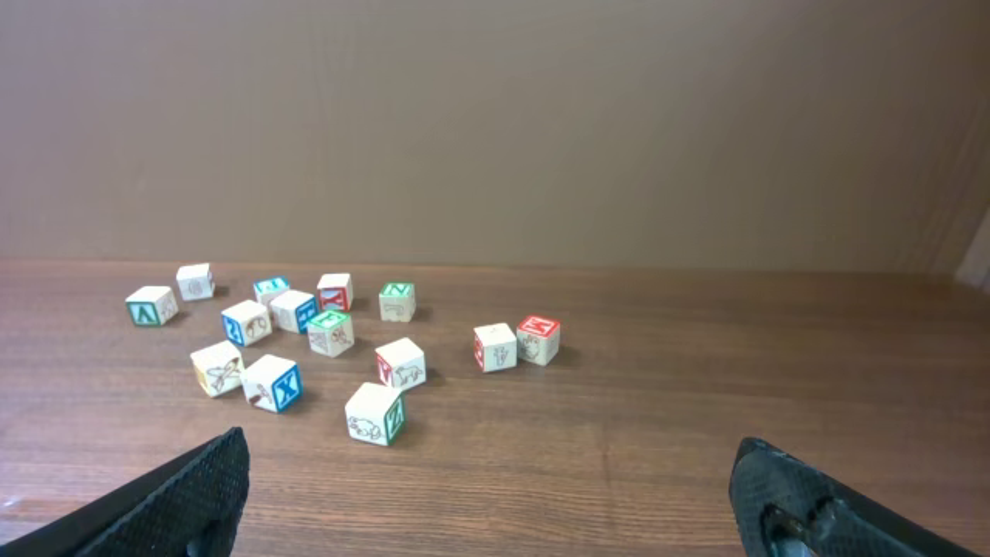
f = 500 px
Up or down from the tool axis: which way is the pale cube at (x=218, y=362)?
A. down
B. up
A.
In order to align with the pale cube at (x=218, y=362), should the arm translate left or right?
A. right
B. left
B.
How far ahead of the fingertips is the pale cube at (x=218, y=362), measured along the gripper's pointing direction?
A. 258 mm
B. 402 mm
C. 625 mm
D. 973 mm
A.
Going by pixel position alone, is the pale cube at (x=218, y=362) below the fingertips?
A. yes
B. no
B.
